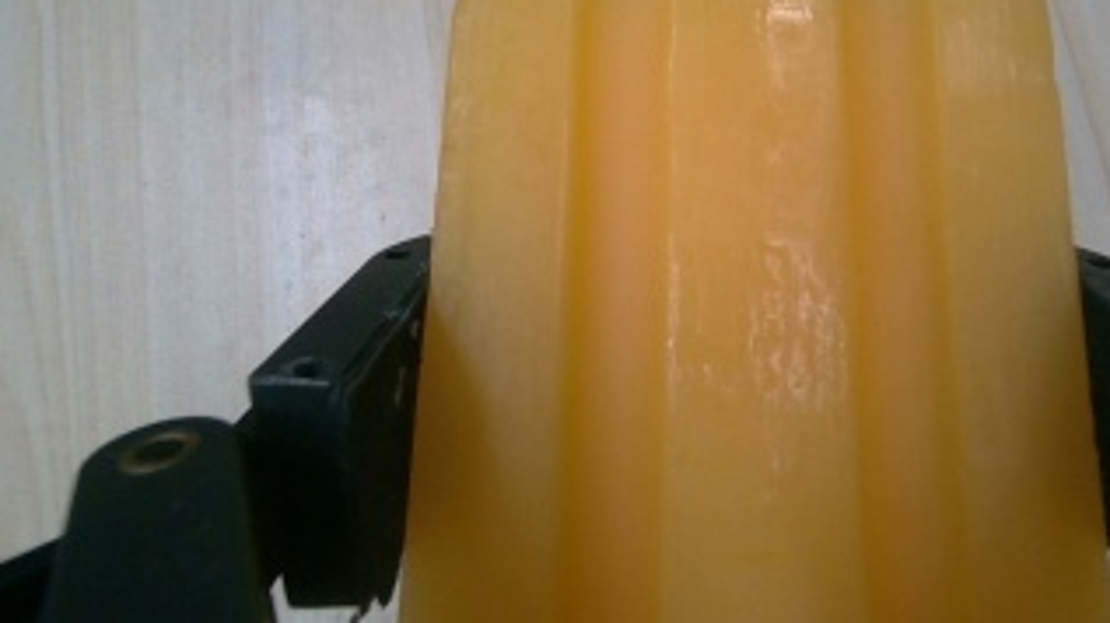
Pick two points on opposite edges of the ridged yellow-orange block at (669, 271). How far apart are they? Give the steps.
Real size ≈ 6.6 cm
Endpoints: (432, 271), (1076, 271)
Apparent size = 1076 - 432 = 644 px
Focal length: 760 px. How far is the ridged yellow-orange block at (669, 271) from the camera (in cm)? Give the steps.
Depth = focal length * real size / apparent size = 760 * 6.6 / 644 = 7.8 cm
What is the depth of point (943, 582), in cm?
7.2
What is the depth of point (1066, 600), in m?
0.072
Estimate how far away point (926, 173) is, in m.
0.079
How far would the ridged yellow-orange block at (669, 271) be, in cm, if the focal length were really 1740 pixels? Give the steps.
Depth = focal length * real size / apparent size = 1740 * 6.6 / 644 = 17.8 cm
